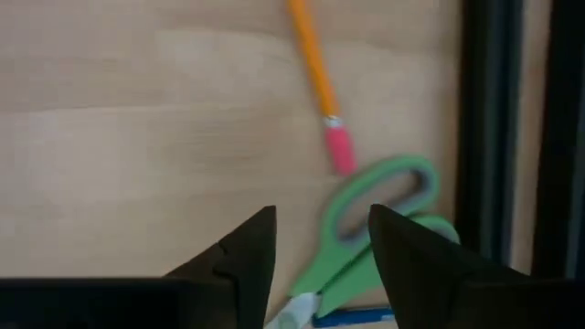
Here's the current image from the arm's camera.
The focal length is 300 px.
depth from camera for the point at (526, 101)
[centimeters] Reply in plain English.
I'd say 17.1 centimetres.
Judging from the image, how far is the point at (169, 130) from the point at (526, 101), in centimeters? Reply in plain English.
I get 20.0 centimetres.
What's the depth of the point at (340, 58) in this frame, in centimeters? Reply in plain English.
Approximately 15.2 centimetres.
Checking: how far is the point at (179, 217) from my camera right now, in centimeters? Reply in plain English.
The camera is 15.2 centimetres from the point at (179, 217).
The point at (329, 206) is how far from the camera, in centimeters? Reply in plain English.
Roughly 16.2 centimetres from the viewpoint.
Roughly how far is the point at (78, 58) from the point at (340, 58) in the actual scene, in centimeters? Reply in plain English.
Somewhere around 12.4 centimetres.
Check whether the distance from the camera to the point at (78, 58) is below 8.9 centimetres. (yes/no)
no
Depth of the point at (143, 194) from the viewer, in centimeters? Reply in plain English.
Approximately 14.7 centimetres.
